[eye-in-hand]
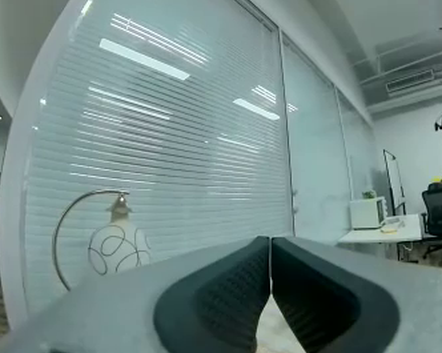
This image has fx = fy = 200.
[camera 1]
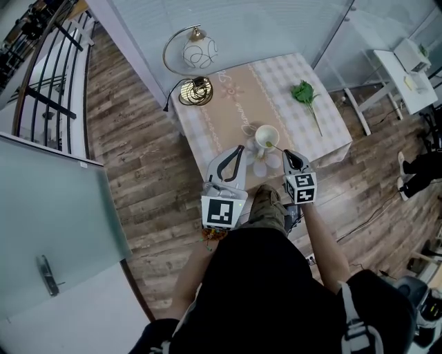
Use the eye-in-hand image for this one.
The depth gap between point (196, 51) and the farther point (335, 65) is 1.09 m.
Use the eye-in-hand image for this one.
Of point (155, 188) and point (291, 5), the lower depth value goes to point (155, 188).
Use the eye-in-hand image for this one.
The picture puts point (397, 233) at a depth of 1.10 m.
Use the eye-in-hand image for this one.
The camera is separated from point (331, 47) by 1.82 m.
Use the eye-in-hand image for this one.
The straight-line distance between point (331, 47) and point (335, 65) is 0.27 m.
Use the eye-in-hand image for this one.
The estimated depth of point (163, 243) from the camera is 0.60 m.
